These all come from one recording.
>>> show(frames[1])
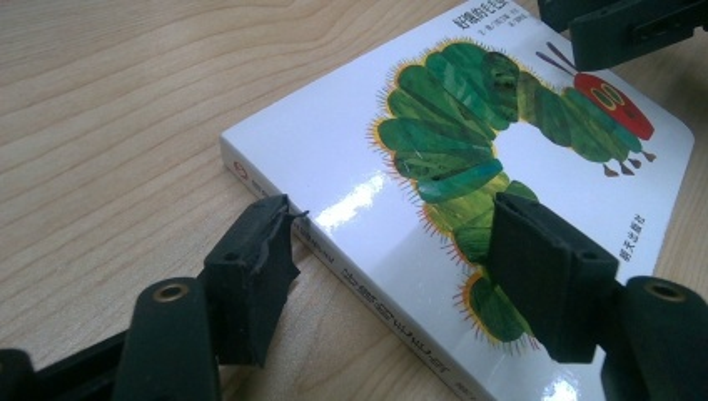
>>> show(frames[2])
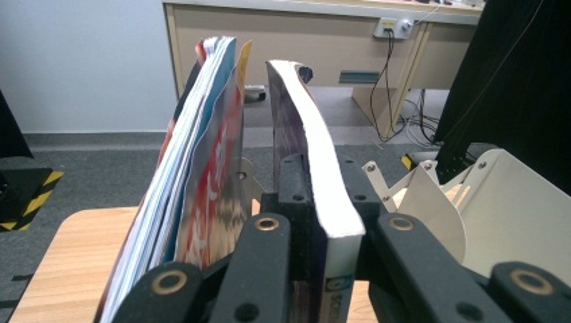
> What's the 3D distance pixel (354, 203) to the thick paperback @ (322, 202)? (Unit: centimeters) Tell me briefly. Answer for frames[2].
About 0.9 cm.
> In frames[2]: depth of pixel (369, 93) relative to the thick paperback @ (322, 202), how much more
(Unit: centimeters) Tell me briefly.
Looks like 183.2 cm.
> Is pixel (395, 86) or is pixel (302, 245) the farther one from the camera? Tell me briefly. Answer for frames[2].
I think pixel (395, 86).
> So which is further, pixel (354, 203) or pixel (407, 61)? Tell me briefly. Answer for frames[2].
The more distant is pixel (407, 61).
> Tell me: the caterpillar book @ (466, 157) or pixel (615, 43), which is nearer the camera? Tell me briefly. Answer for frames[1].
The caterpillar book @ (466, 157), by the look of it.
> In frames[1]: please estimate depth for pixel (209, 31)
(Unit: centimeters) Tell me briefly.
Approximately 14.9 cm.
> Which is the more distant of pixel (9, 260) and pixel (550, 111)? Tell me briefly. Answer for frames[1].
Pixel (550, 111) is further away.
